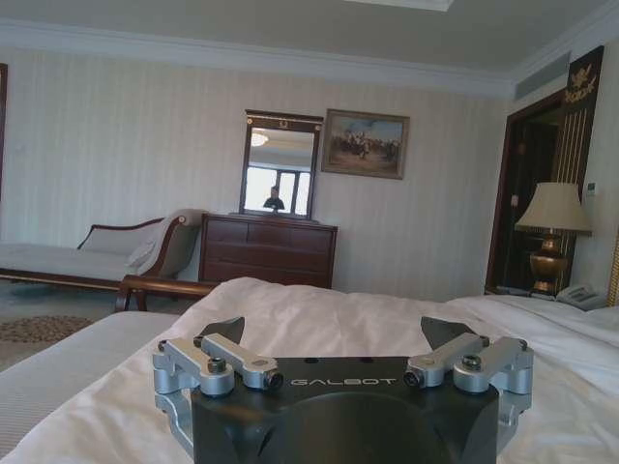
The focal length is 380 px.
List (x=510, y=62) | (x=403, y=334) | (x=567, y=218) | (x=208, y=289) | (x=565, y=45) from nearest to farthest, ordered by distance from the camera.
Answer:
(x=403, y=334) → (x=208, y=289) → (x=567, y=218) → (x=565, y=45) → (x=510, y=62)

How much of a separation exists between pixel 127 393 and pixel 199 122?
335.2cm

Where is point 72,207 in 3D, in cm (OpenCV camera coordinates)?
(-228.2, -29.2, 361.6)

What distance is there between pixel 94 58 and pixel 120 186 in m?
1.21

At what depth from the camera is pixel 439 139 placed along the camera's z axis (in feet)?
12.01

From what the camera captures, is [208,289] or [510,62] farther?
[510,62]

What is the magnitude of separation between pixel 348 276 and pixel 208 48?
2.52 metres

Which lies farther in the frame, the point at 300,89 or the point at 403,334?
the point at 300,89

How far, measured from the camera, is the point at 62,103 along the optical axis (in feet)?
11.67

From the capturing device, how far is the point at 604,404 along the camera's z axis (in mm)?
892

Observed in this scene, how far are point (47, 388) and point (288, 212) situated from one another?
9.158ft

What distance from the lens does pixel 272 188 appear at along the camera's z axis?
364.7 centimetres

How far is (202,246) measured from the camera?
10.586 feet

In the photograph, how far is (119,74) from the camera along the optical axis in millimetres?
3555

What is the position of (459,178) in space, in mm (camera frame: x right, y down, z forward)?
(1435, -576, 3683)

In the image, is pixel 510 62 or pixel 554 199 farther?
pixel 510 62

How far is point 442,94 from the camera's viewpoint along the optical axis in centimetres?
364.1

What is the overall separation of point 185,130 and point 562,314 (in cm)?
332.8

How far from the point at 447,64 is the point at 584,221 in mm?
1990

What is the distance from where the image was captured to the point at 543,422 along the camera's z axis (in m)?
0.73

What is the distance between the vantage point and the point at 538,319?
1.27 m

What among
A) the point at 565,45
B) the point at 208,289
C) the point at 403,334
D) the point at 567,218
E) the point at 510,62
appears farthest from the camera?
the point at 510,62

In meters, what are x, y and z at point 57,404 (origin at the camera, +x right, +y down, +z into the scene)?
(-0.615, 0.404, 0.918)
